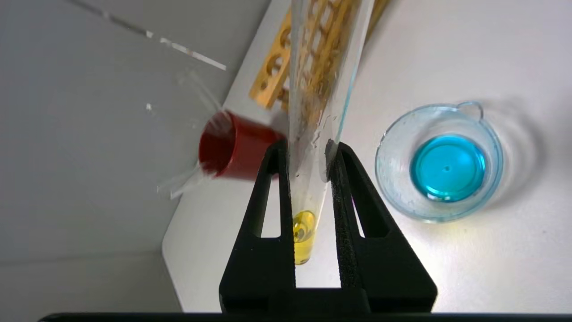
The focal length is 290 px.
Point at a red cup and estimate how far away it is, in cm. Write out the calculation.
Pixel: (237, 139)
Endpoints: (227, 177), (249, 119)
Span in pixels = √((249 − 227)² + (177 − 119)²) = 62 px
Actual span ≈ 7.1 cm
Distance from the camera = focal length × actual span / span in pixels = 290 × 7.1 / 62 = 33.2 cm
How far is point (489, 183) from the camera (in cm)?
22.1
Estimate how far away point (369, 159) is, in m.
0.297
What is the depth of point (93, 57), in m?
0.380
